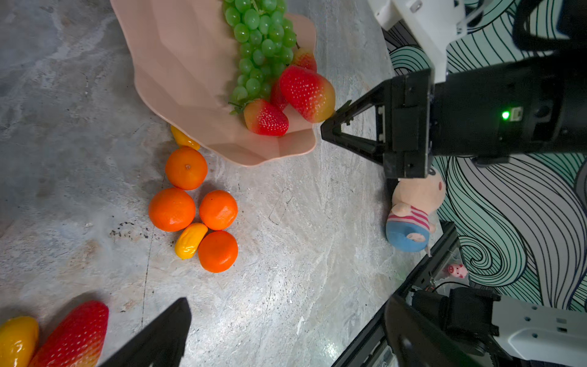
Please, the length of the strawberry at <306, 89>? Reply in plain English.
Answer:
About 6.2 cm.
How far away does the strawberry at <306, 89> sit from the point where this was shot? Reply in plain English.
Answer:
About 19.5 cm from the camera.
